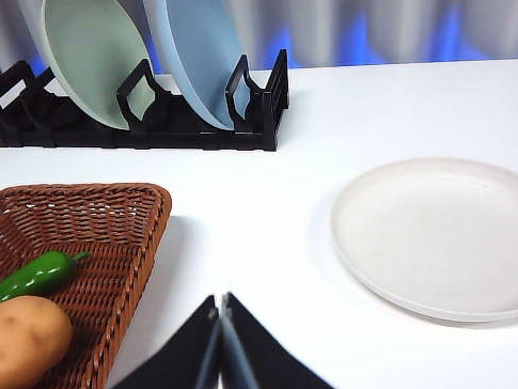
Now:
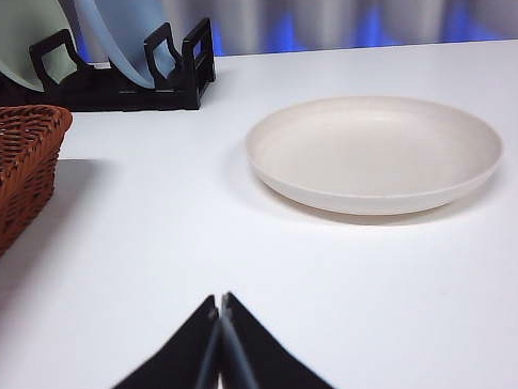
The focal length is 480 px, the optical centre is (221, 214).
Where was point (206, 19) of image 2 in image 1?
[283, 52]
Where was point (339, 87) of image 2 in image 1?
[416, 122]
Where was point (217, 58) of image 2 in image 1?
[290, 74]
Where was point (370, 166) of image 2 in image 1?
[450, 246]
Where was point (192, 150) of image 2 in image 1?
[274, 208]
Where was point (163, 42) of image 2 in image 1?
[241, 77]
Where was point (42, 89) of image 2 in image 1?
[127, 127]
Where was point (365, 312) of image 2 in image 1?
out of view
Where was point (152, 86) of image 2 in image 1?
[230, 128]
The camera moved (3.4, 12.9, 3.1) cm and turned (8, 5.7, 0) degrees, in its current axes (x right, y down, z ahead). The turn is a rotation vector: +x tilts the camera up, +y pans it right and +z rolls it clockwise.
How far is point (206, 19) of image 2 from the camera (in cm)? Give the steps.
Match in image 1: (283, 52)
Lens distortion: small
Corrected for the turn = (283, 52) rotated by (-8, -5.7, 0) degrees = (233, 125)
Disparity in y = 125 - 19 = 106 px
Pixels from centre = 125 - 214 = -89 px
Depth = (focal length * move down - pixels from centre * move ahead) / disparity = (480 * 12.9 - (-89) * 3.1) / 106 = (6192 - (-275.9)) / 106 = 6467.9 / 106 = 61.0 cm
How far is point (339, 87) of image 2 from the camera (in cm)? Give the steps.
Match in image 1: (416, 122)
Lens distortion: small
Corrected for the turn = (416, 122) rotated by (-8, -5.7, 0) degrees = (360, 192)
Disparity in y = 192 - 87 = 105 px
Pixels from centre = 192 - 214 = -22 px
Depth = (focal length * move down - pixels from centre * move ahead) / disparity = (480 * 12.9 - (-22) * 3.1) / 105 = (6192 - (-68.2)) / 105 = 6260.2 / 105 = 59.6 cm
